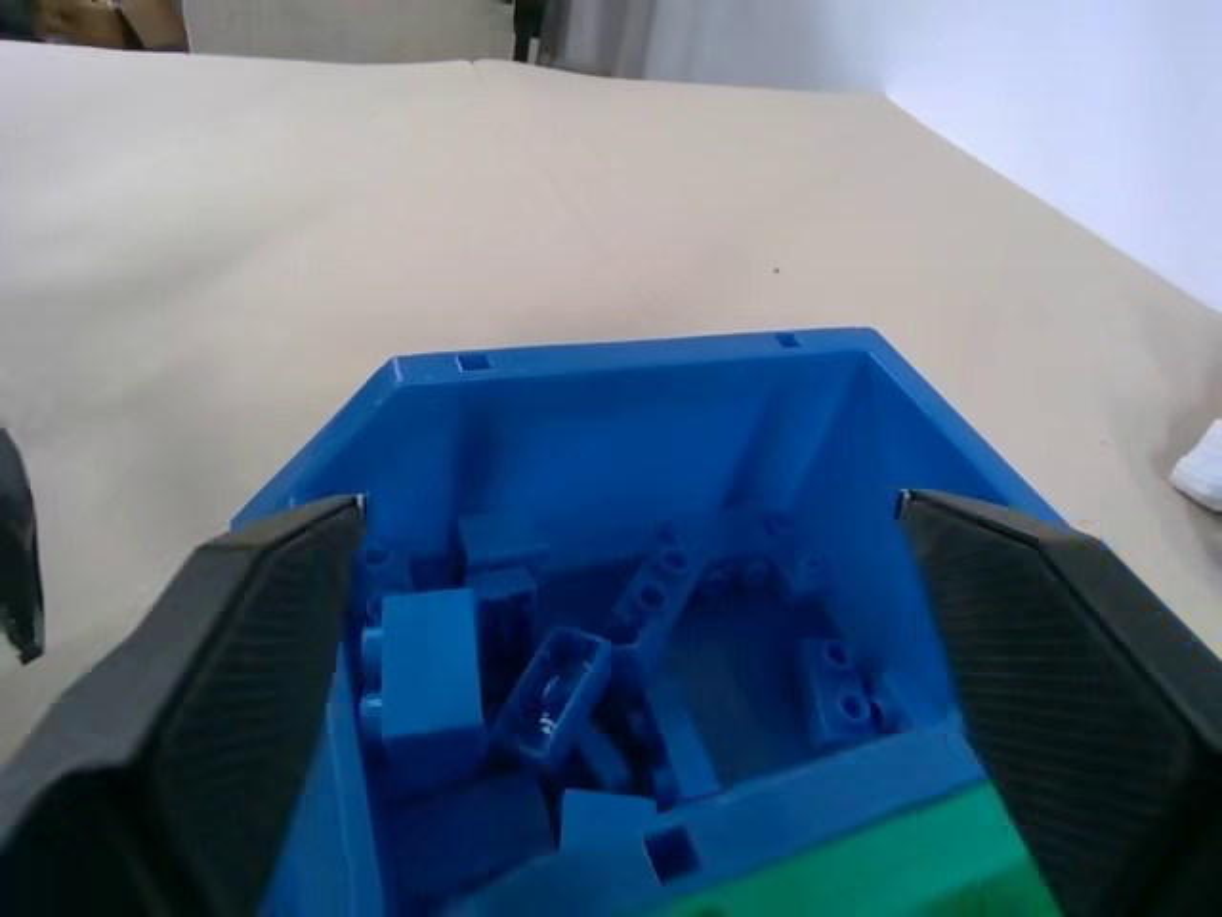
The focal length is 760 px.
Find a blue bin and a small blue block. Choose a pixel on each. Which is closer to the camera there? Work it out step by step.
Blue bin: at (749, 453), depth ≈ 23.6 cm
Small blue block: at (545, 715), depth ≈ 18.1 cm
Comparison: 18.1 < 23.6
Closer: small blue block
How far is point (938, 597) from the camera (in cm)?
9.2
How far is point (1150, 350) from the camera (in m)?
0.453
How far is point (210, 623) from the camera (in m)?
0.063
